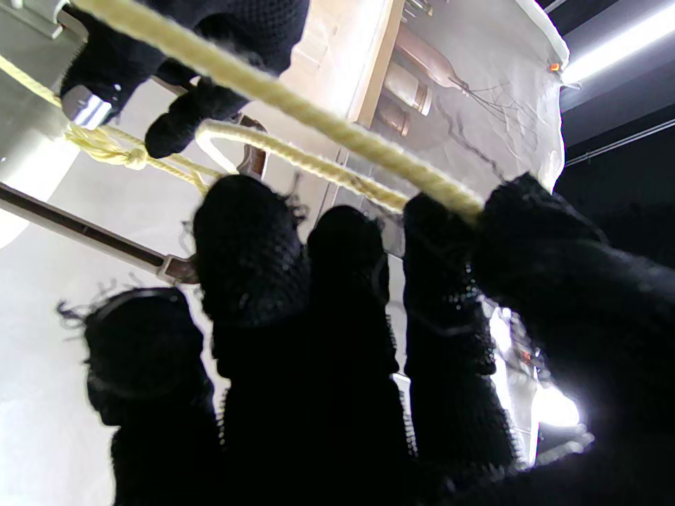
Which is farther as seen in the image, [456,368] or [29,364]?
[29,364]

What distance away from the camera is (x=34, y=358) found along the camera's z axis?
0.409 meters

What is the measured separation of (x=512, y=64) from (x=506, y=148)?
226mm

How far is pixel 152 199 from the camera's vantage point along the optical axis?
0.478 metres

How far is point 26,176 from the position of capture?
21.0cm

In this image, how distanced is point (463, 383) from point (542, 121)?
96.6 cm

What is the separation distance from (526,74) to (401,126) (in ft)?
1.390

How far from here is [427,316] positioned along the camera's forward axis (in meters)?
0.112

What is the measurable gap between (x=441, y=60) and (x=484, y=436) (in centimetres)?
82.3

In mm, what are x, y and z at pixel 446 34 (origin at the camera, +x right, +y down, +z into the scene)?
(223, -452, 805)

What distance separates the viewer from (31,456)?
1.297 feet

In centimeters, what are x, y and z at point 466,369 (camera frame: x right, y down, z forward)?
(3.8, 3.4, 11.3)

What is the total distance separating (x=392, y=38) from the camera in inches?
29.21

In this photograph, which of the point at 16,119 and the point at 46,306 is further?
the point at 46,306

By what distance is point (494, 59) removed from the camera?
0.859 m

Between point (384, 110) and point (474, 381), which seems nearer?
point (474, 381)

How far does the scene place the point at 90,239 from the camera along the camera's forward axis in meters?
0.191
